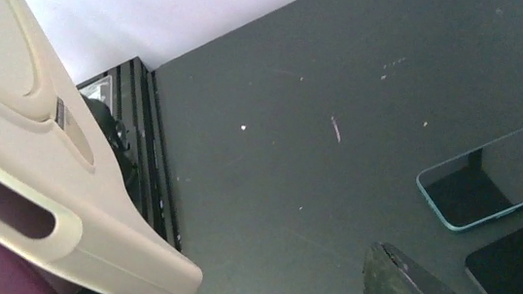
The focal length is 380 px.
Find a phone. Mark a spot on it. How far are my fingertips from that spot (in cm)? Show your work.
Where the fingertips would meet: pixel (261, 264), depth ≈ 9.6 cm
Phone: pixel (517, 169), depth ≈ 36.1 cm
Ahead = object depth − fingertip depth = 36.1 − 9.6 = 26.5 cm
Right of the fingertips ≈ 25.3 cm
Down from the fingertips ≈ 0.3 cm
Total distance = √(ahead² + right² + down²) = √(26.5² + 25.3² + 0.3²) = 36.6 cm
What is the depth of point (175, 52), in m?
0.789
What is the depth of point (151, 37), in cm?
75.5
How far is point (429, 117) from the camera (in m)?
0.442
